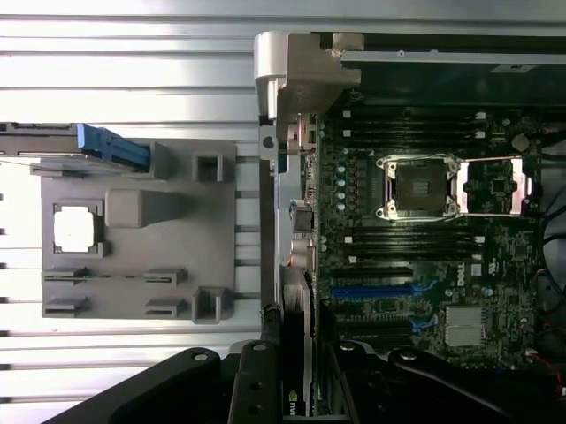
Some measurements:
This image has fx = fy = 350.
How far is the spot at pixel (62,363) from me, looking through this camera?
Approx. 16.0 inches
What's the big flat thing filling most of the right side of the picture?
a computer motherboard
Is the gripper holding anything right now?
Yes, it looks like it's gripping a thin upright card with a metal edge between its black fingers.
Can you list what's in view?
A motherboard in a computer chassis, a grey fixture holding a blue-and-black part and a square chip, a ridged metal surface, some cables and the black gripper.
